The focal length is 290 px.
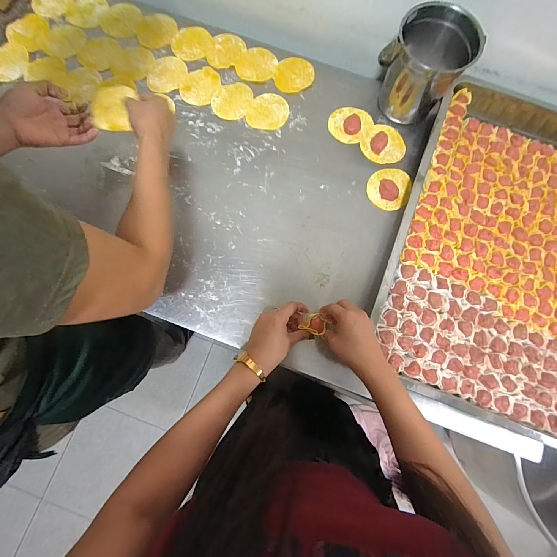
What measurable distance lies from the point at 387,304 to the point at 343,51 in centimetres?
53.5

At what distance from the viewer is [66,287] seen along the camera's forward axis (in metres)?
0.221

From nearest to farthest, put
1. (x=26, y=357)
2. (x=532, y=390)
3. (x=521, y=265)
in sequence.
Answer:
(x=26, y=357)
(x=532, y=390)
(x=521, y=265)

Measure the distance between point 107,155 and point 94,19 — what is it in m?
0.314

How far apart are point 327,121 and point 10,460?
28.84 inches

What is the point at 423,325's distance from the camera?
48.1 cm

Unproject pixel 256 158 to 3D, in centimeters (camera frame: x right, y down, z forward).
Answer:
(-4.3, -22.8, 56.0)

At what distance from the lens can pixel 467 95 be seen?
1.865ft

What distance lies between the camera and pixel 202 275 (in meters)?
0.508

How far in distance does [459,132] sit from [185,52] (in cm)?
55.9

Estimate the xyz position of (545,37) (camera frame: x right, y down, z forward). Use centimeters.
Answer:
(44.4, -40.1, 50.9)

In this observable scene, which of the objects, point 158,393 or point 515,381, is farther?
point 158,393

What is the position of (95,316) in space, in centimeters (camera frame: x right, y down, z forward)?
(-17.7, 3.7, 27.8)

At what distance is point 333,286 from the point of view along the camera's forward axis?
0.514m

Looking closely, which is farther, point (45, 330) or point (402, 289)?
point (402, 289)

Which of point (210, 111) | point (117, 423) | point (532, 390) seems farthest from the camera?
point (117, 423)

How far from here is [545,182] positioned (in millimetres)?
535

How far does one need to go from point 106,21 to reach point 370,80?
0.555m

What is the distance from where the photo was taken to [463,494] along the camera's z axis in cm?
29.8

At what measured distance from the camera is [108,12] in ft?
1.994

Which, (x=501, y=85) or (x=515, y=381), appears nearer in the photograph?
(x=515, y=381)

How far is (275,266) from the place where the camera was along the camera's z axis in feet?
1.706

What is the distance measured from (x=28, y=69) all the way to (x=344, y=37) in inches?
24.62
